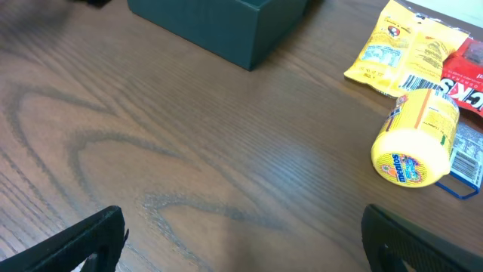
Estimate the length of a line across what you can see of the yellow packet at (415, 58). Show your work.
True size ≈ 9.8 cm
Opposite edges: (371, 34), (441, 73)
Size in pixels = √((441 − 371)² + (73 − 34)²) = 80 px
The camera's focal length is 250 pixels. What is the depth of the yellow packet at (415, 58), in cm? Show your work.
Depth = focal length × true size ÷ size in pixels = 250 × 9.8 ÷ 80 = 30.6 cm
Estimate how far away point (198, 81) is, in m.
0.28
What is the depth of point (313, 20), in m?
0.39
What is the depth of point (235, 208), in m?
0.21
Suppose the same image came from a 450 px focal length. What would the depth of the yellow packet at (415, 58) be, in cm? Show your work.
Depth = focal length × true size ÷ size in pixels = 450 × 9.8 ÷ 80 = 55.1 cm
